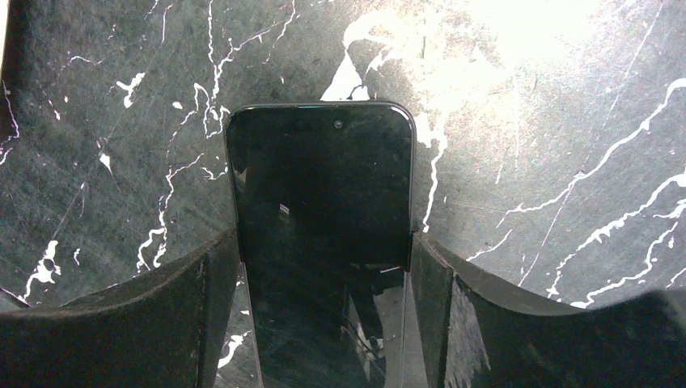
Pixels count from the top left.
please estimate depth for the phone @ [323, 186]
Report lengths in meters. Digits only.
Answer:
0.136
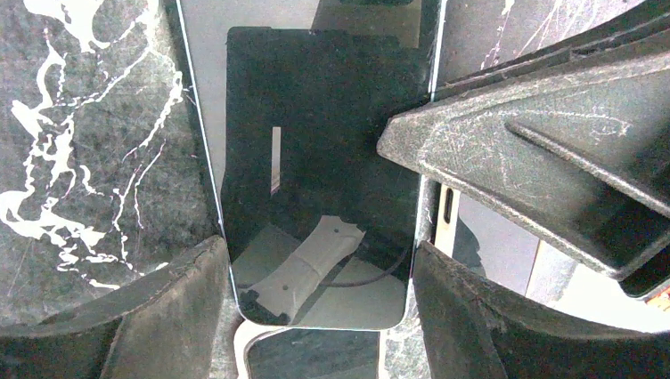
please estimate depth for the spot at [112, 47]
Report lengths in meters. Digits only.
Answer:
0.112
